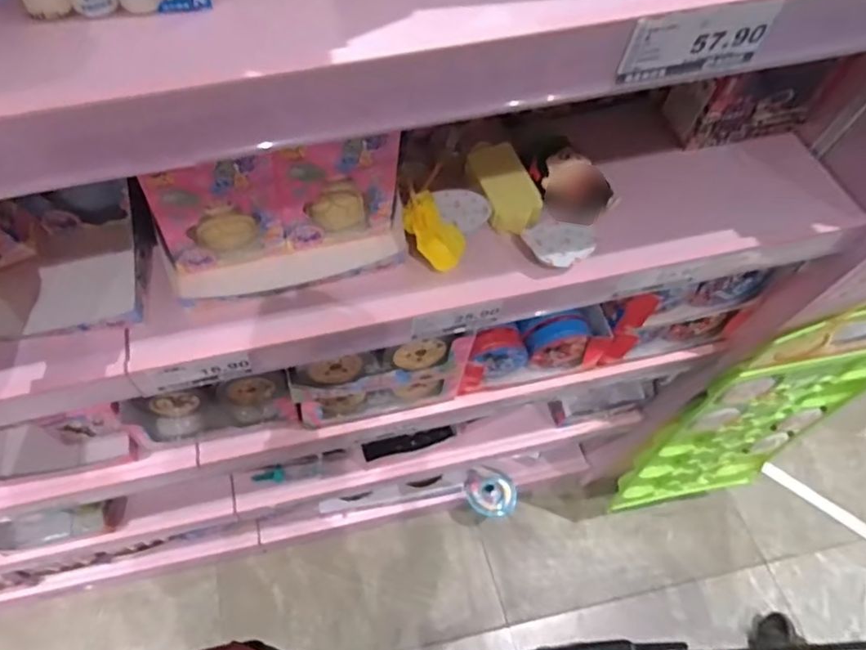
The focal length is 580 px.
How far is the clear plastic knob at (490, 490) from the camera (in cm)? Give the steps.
Edge pixels: (464, 492), (517, 492)
Physical size ~ 12.1 cm
Size in the image = 517 - 464 = 53 px
Depth = focal length * physical size / size in the image = 580 * 12.1 / 53 = 132.4 cm
